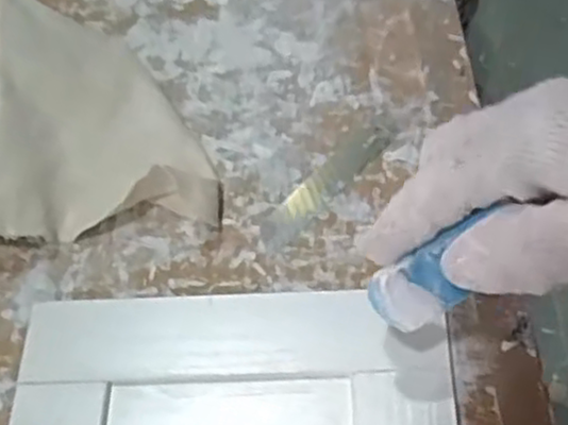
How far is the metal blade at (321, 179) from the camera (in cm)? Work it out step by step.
Edges: (265, 243), (386, 125)
Actual size ≈ 8.2 cm
Size in the image = √((386 − 265)² + (243 − 125)²) = 169 px
Focal length ≈ 760 px
Depth = focal length × actual size ÷ size in the image = 760 × 8.2 ÷ 169 = 36.9 cm
